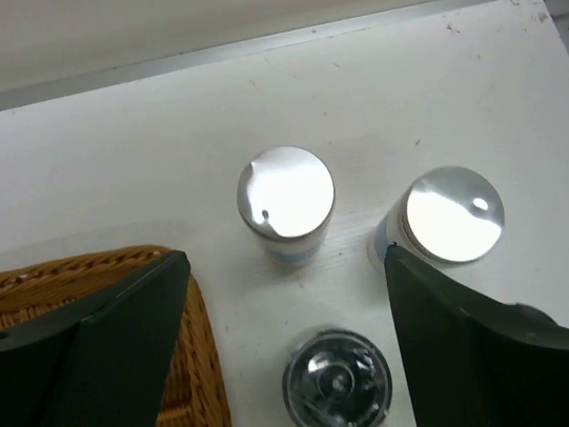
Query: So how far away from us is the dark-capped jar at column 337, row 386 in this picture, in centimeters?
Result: 23 centimeters.
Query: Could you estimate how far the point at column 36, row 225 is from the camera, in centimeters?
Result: 40 centimeters.
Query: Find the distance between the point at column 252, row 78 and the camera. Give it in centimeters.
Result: 43 centimeters.
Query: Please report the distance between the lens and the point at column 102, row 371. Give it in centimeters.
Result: 9 centimeters.
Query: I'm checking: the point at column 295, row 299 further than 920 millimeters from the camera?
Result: Nope.
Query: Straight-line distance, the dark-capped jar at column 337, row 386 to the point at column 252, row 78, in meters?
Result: 0.32 meters.
